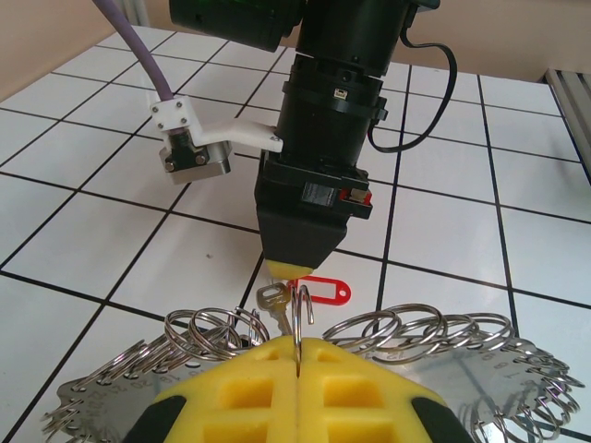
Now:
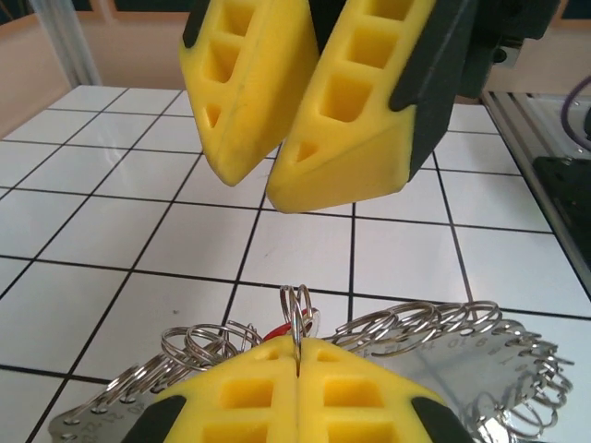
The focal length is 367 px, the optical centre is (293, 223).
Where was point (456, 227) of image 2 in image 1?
[502, 207]
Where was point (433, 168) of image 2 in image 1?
[485, 145]
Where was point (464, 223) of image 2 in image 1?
[510, 205]
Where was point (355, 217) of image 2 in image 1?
[396, 185]
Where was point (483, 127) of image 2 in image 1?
[545, 108]
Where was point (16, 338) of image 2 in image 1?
[59, 261]
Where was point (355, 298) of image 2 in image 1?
[389, 267]
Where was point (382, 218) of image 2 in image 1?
[425, 189]
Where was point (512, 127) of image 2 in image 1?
[576, 111]
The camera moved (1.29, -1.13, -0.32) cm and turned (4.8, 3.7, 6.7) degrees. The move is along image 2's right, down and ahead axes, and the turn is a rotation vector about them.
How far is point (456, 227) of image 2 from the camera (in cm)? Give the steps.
In image 1: (502, 207)
Lens distortion: small
With the camera's turn undone = (502, 207) rotated by (-4.8, -3.7, -6.7) degrees = (470, 216)
Shift in x = 470 - 456 = 14 px
Pixels from centre = 470 - 293 = 177 px
Depth = (focal length * move right - pixels from centre * move ahead) / shift = (367 * 1.29 - 177 * (-0.32)) / 14 = (473.43 - (-56.64)) / 14 = 530.07 / 14 = 37.9 cm
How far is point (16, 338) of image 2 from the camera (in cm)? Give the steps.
In image 1: (59, 261)
Lens distortion: small
With the camera's turn undone = (59, 261) rotated by (-4.8, -3.7, -6.7) degrees = (28, 325)
Shift in y = 325 - 338 = -13 px
Pixels from centre = 325 - 223 = 102 px
Depth = (focal length * move down - pixels from centre * move ahead) / shift = (367 * (-1.13) - 102 * (-0.32)) / (-13) = (-414.71 - (-32.64)) / (-13) = -382.07 / (-13) = 29.4 cm
